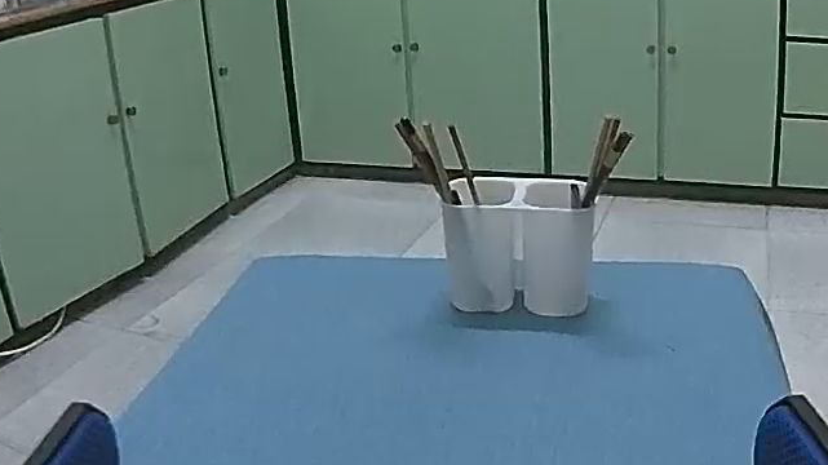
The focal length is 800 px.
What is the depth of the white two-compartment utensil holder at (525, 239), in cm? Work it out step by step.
True size ≈ 14.5 cm
Opposite edges: (444, 243), (590, 249)
Apparent size = sqrt((590 - 444)^2 + (249 - 243)^2) = 146 px
Distance = focal length * true size / apparent size = 800 * 14.5 / 146 = 79.5 cm
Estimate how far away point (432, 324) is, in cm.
80.5
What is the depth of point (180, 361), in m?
0.76
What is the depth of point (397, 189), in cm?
274.4
